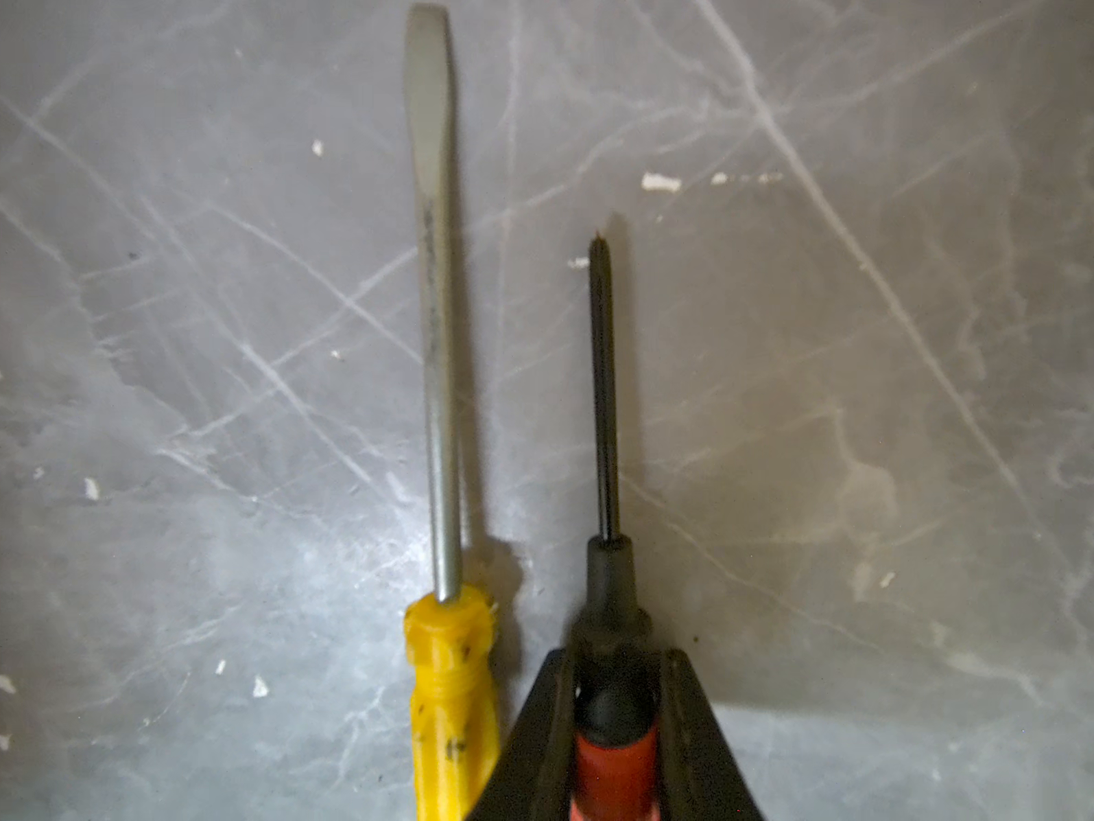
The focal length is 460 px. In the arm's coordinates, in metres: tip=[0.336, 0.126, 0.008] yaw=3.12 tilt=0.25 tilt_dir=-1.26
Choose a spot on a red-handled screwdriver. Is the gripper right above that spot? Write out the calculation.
Red-handled screwdriver: at (602, 396)
Going straight down, the gripper lands at: (603, 674)
Offset right in the image ~ -0.001 m
Offset up in the image ~ 0.055 m
Image right, in the arm's axes = (cos(yaw), sin(yaw)) = (cos(3.12), sin(3.12)) = (-1.000, 0.022)
Image up, in the arm's axes = (-sin(yaw), cos(yaw)) = (-0.022, -1.000)
Move = offset right * image right + offset up * image up = -0.001 * (-1.000, 0.022) + 0.055 * (-0.022, -1.000) = (0.000, -0.055) m
Goal = tip + move = (0.336, 0.126) + (0.000, -0.055) = (0.336, 0.071) m
Distance to move = sqrt(0.000**2 + (-0.055)**2) = 0.055 m
Lined up (within 0.02 m)? 0.055 >= 0.02, so no
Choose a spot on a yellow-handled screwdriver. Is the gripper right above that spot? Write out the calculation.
Yellow-handled screwdriver: at (436, 353)
Going straight down, the gripper lands at: (603, 674)
Offset right in the image ~ -0.031 m
Offset up in the image ~ 0.061 m
Image right, in the arm's axes = (cos(yaw), sin(yaw)) = (cos(3.12), sin(3.12)) = (-1.000, 0.022)
Image up, in the arm's axes = (-sin(yaw), cos(yaw)) = (-0.022, -1.000)
Move = offset right * image right + offset up * image up = -0.031 * (-1.000, 0.022) + 0.061 * (-0.022, -1.000) = (0.030, -0.062) m
Goal = tip + move = (0.336, 0.126) + (0.030, -0.062) = (0.366, 0.064) m
Distance to move = sqrt(0.030**2 + (-0.062)**2) = 0.069 m
Lined up (within 0.02 m)? 0.069 >= 0.02, so no
